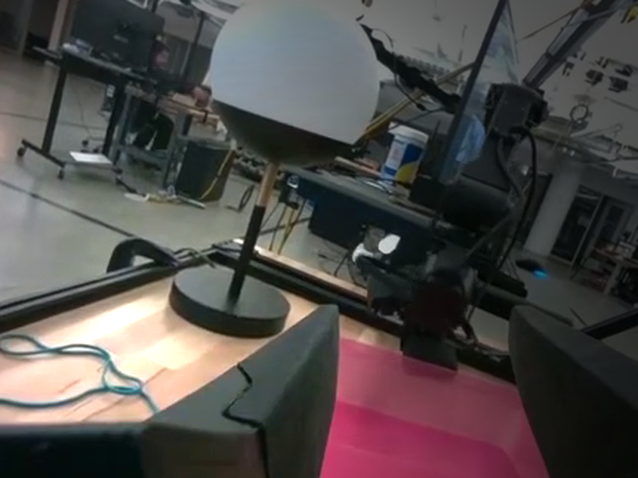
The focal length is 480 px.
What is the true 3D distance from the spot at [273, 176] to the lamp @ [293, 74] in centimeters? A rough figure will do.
Approximately 13 cm.
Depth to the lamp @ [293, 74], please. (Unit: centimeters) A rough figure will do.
Approximately 55 cm.
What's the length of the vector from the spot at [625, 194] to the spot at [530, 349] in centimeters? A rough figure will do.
Approximately 509 cm.
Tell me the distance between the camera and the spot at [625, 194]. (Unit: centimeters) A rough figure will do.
Approximately 425 cm.
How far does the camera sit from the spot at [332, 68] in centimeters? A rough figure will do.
Approximately 56 cm.
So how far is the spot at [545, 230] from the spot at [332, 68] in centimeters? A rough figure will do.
Approximately 463 cm.
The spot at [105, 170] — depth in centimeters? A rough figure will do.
Approximately 409 cm.
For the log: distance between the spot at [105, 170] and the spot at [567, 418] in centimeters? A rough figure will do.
Approximately 441 cm.
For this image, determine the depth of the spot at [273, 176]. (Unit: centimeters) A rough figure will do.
Approximately 61 cm.
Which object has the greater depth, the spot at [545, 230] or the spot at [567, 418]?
The spot at [545, 230].
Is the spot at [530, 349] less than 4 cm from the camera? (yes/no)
No.
